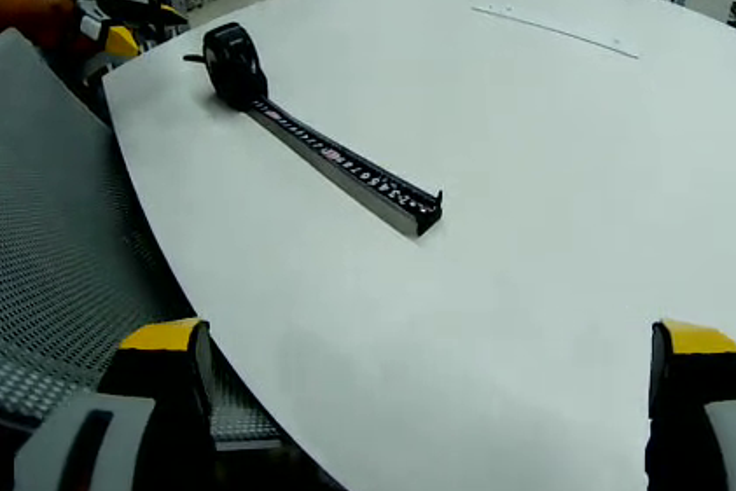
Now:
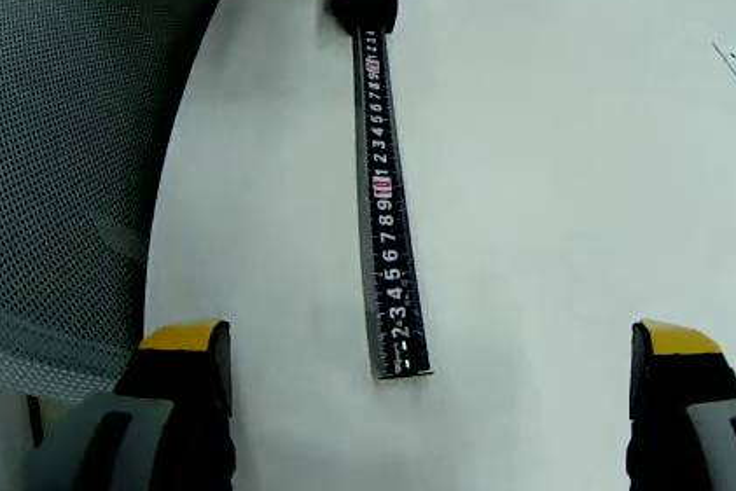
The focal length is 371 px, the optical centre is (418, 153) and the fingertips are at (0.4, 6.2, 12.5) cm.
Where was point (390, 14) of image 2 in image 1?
[263, 88]
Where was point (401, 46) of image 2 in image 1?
[286, 102]
